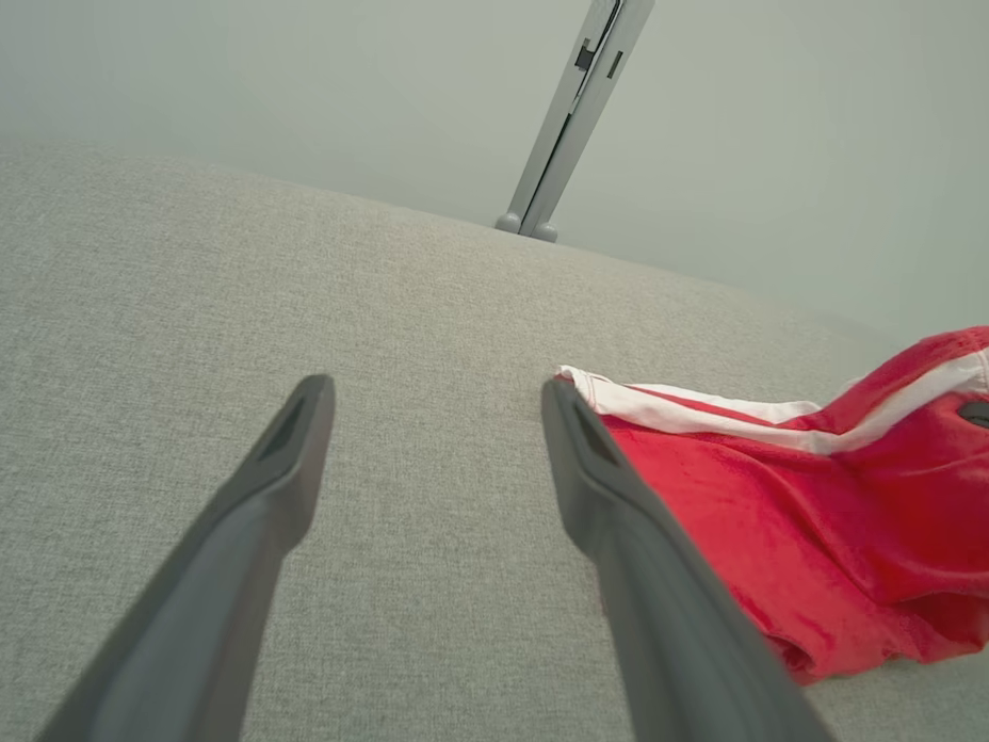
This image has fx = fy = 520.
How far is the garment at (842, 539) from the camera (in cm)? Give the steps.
Real span: about 14.8 cm
Edge pixels: (830, 403), (855, 672)
Apparent span = sqrt((855 - 830)^2 + (672 - 403)^2) = 270 px
Depth = focal length * real span / apparent span = 520 * 14.8 / 270 = 28.5 cm
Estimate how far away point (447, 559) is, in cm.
22.9
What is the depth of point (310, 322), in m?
0.308
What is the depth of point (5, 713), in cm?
15.7
